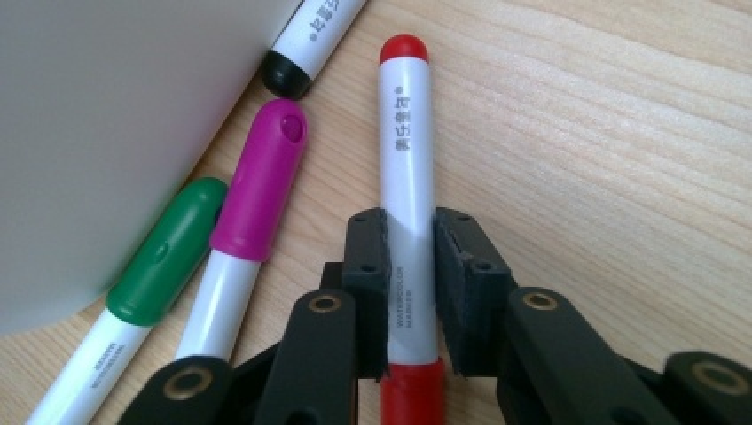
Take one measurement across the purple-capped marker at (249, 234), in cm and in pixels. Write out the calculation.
Actual size ≈ 1.6 cm
Edge pixels: (217, 224), (272, 242)
Apparent size = √((272 - 217)² + (242 - 224)²) = 58 px
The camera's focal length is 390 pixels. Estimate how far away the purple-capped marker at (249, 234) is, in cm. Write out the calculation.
Distance from the camera = focal length × actual size / apparent size = 390 × 1.6 / 58 = 10.8 cm
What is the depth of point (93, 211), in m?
0.094
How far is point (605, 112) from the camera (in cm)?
10.9
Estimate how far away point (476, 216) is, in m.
0.112
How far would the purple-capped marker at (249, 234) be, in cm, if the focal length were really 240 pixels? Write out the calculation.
Distance from the camera = focal length × actual size / apparent size = 240 × 1.6 / 58 = 6.6 cm
